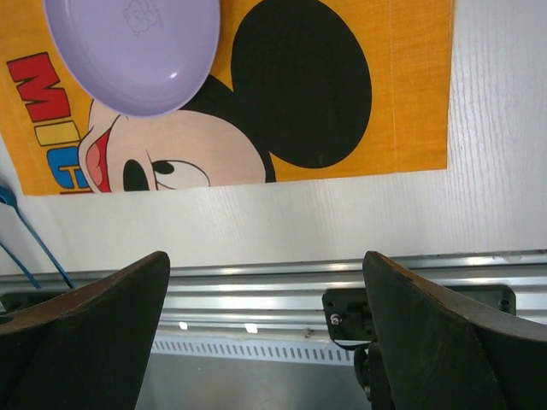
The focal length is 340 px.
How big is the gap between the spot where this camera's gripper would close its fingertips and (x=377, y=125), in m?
0.222

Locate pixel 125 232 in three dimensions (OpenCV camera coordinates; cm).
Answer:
(-20.9, 3.5, 47.1)

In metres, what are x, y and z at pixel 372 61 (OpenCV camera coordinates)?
(0.089, -0.131, 0.299)

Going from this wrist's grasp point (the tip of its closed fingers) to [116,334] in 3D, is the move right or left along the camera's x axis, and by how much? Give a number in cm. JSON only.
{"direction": "left", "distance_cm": 4.2}

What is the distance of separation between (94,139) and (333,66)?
1.014 feet

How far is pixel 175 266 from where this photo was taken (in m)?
0.470

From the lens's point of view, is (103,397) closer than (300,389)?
Yes

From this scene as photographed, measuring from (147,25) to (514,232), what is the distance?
0.423m

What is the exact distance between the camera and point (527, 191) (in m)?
0.305

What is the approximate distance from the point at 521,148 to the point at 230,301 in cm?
37.4

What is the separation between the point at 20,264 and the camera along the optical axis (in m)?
0.571

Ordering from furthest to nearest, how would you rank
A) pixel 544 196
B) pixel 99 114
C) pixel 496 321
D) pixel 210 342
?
pixel 210 342, pixel 99 114, pixel 544 196, pixel 496 321

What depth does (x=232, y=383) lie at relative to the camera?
0.526 metres

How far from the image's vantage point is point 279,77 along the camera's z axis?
0.328 meters

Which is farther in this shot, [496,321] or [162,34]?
[162,34]

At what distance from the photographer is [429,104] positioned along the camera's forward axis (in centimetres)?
29.9

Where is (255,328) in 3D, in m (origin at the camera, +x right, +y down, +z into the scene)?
(-0.024, 0.168, 0.466)

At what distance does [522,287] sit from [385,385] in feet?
0.642

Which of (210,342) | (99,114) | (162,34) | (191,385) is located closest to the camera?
(162,34)

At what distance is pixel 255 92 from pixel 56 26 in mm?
239

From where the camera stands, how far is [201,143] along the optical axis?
0.381 metres

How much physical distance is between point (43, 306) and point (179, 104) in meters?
0.298

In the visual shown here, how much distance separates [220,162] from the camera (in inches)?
15.07

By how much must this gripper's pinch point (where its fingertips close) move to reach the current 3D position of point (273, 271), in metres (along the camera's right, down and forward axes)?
(0.004, 0.060, 0.275)

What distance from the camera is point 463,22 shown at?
0.270 metres

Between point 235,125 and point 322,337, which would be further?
point 322,337

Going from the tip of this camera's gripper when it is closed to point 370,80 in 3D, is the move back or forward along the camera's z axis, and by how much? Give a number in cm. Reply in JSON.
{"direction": "forward", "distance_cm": 15.7}
